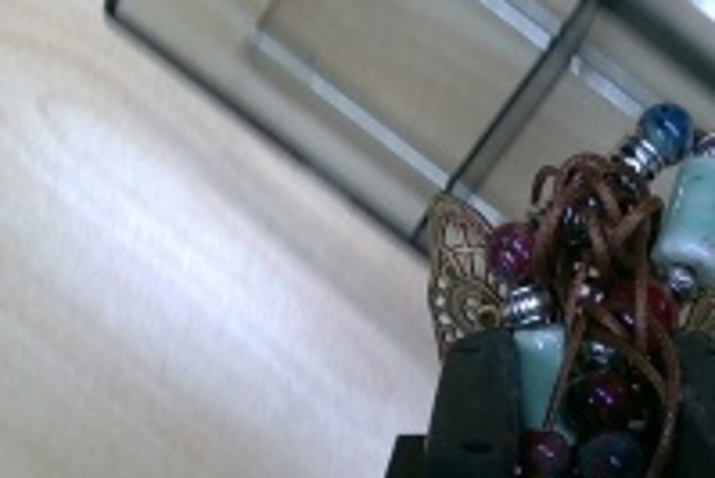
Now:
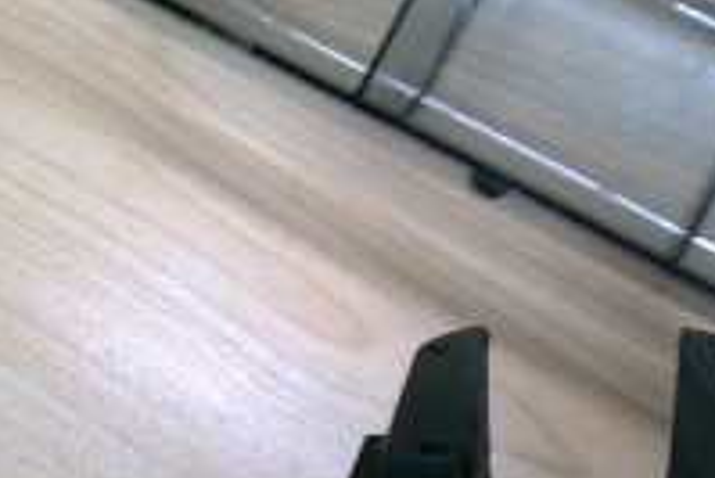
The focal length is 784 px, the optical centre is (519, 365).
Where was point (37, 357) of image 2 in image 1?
[96, 358]
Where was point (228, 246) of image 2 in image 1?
[280, 291]
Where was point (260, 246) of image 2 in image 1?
[309, 296]
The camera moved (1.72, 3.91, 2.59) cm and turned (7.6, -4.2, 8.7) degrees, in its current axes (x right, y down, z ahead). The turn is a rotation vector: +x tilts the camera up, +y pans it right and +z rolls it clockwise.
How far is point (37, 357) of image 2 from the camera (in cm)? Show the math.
Same point in image 1: (96, 358)
Lens distortion: small
Without the rotation = (96, 358) rotated by (-7.6, 4.2, -8.7) degrees = (174, 519)
Parallax in y = 519 - 357 = 162 px
Pixels from centre = 519 - 365 = 154 px
Depth = (focal length * move down - pixels from centre * move ahead) / parallax = (784 * 3.91 - 154 * 2.59) / 162 = (3065.44 - 398.86) / 162 = 2666.58 / 162 = 16.5 cm
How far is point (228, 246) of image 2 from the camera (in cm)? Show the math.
Same point in image 1: (280, 291)
Lens distortion: small
Without the rotation = (280, 291) rotated by (-7.6, 4.2, -8.7) degrees = (341, 427)
Parallax in y = 427 - 246 = 181 px
Pixels from centre = 427 - 365 = 62 px
Depth = (focal length * move down - pixels from centre * move ahead) / parallax = (784 * 3.91 - 62 * 2.59) / 181 = (3065.44 - 160.58) / 181 = 2904.86 / 181 = 16.0 cm
